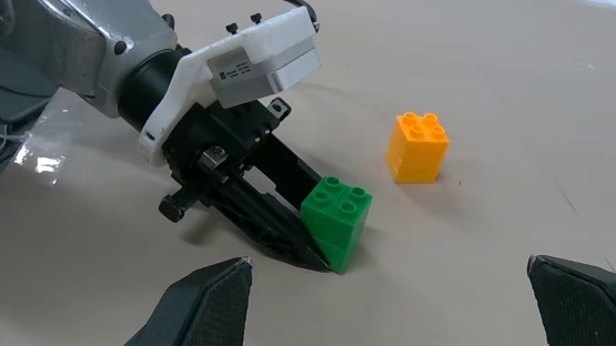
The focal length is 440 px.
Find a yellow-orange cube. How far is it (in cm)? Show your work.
Position in the image: (417, 142)
Edge pixels: (409, 181), (426, 115)
Size in pixels = √((426 − 409)² + (181 − 115)²) = 68 px
Actual size ≈ 4.9 cm
Depth = focal length × actual size / size in pixels = 440 × 4.9 / 68 = 31.7 cm
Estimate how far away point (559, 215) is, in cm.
33.1
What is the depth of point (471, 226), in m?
0.298
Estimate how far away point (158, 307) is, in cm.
7.2
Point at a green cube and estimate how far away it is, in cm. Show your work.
Position in the image: (334, 212)
Edge pixels: (319, 248), (345, 184)
Size in pixels = √((345 − 319)² + (248 − 184)²) = 69 px
Actual size ≈ 3.9 cm
Depth = focal length × actual size / size in pixels = 440 × 3.9 / 69 = 24.9 cm
